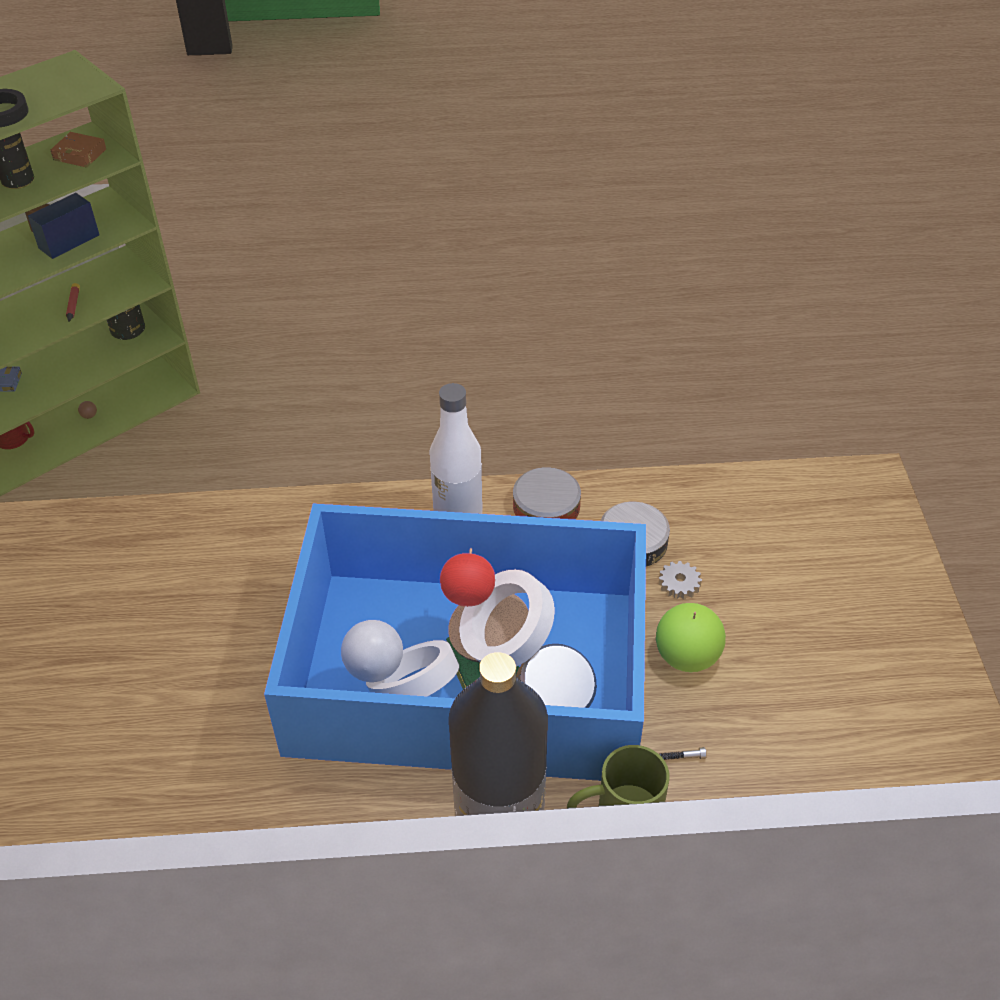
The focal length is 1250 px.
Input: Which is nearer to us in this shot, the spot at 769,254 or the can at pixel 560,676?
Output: The can at pixel 560,676 is the nearer one.
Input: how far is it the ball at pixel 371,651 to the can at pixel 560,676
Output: 0.7 feet
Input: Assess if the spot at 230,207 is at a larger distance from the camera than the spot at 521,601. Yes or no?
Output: yes
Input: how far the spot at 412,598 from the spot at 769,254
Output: Around 7.5 feet, point to point.
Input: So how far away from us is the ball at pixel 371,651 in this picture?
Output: 4.3 feet.
